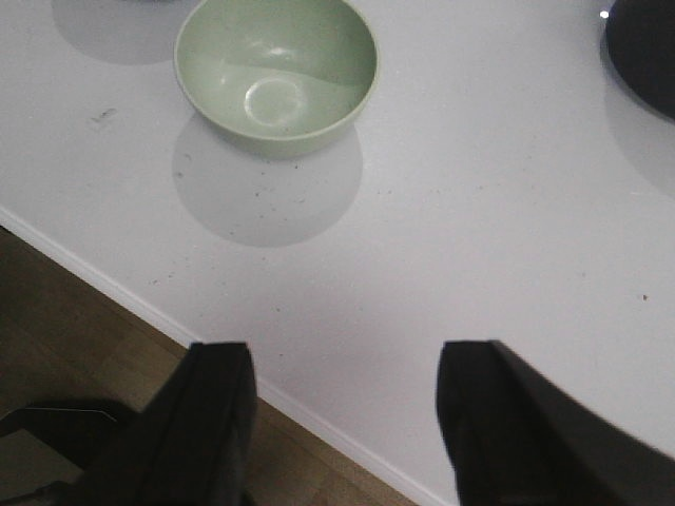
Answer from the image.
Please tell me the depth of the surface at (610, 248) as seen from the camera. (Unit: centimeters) ~37.1 centimeters.
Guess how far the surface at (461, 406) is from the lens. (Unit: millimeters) ~94 millimeters.
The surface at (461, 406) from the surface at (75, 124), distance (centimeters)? ~36.7 centimeters.
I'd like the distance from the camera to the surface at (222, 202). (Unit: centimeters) ~36.0 centimeters.
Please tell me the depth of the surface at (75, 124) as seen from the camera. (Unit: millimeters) ~374 millimeters.
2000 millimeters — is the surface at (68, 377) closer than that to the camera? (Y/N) Y.
